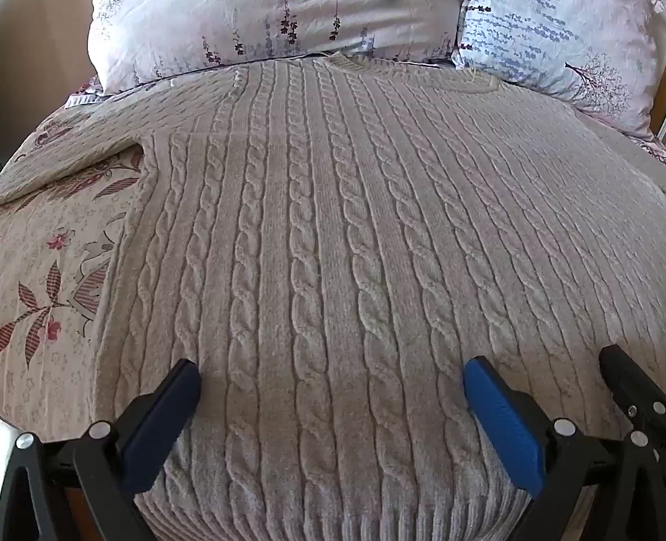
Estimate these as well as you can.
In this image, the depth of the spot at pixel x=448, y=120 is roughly 23.3 cm.
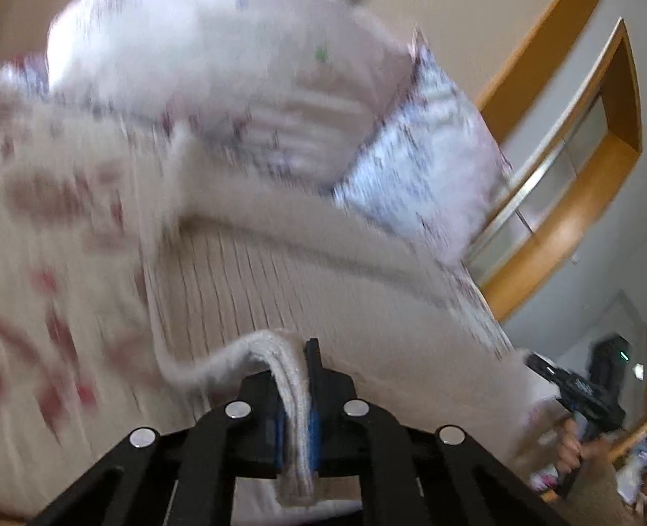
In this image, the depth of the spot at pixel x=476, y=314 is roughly 60.1 cm.
